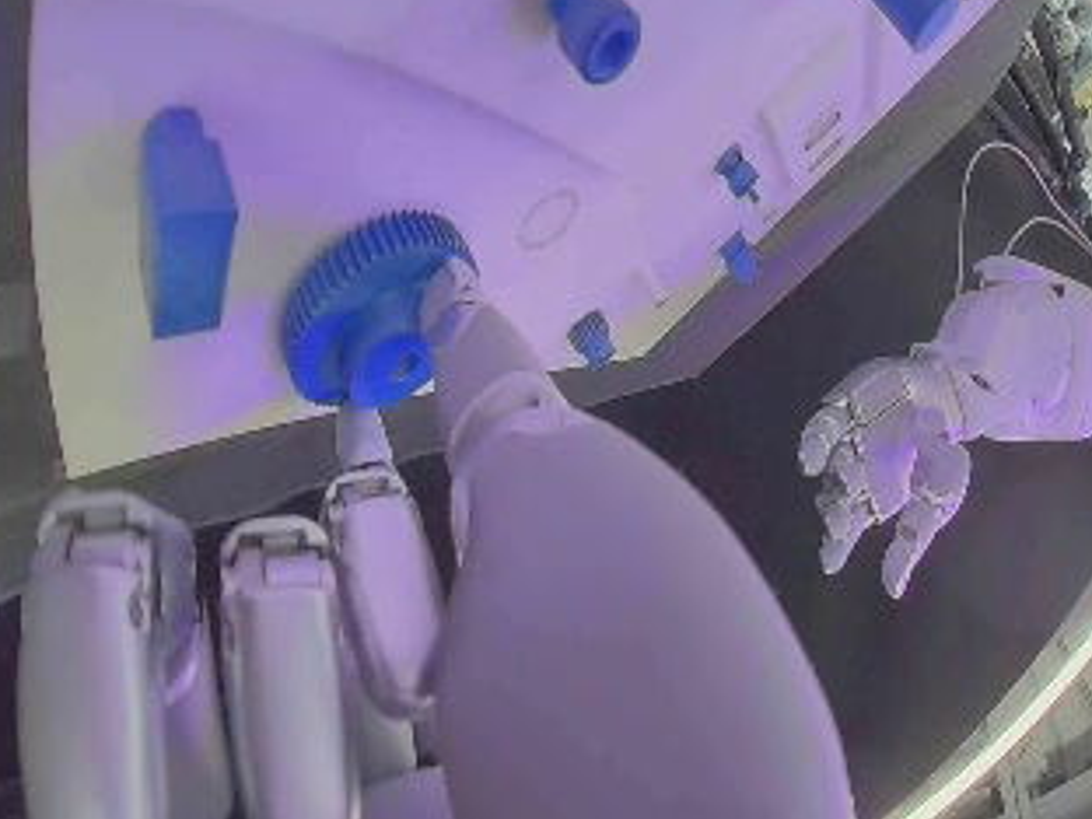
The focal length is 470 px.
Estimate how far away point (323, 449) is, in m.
0.207
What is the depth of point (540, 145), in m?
0.115
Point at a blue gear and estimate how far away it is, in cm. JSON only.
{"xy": [351, 323], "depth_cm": 11.2}
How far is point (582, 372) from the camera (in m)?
0.332
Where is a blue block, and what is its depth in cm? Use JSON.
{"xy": [187, 239], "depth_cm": 5.2}
